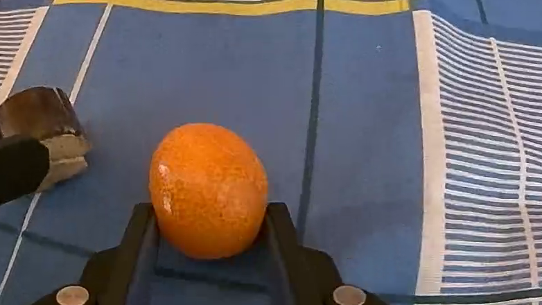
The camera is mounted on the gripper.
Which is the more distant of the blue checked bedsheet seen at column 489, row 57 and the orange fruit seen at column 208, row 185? In terms of distance to the camera, between the blue checked bedsheet seen at column 489, row 57 and the orange fruit seen at column 208, row 185 the larger belongs to the blue checked bedsheet.
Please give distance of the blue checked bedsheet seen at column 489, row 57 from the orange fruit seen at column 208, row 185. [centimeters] As the crow flies, the blue checked bedsheet seen at column 489, row 57 to the orange fruit seen at column 208, row 185 is 12.3 cm.
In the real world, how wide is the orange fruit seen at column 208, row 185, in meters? The physical width of the orange fruit seen at column 208, row 185 comes out to 0.032 m.
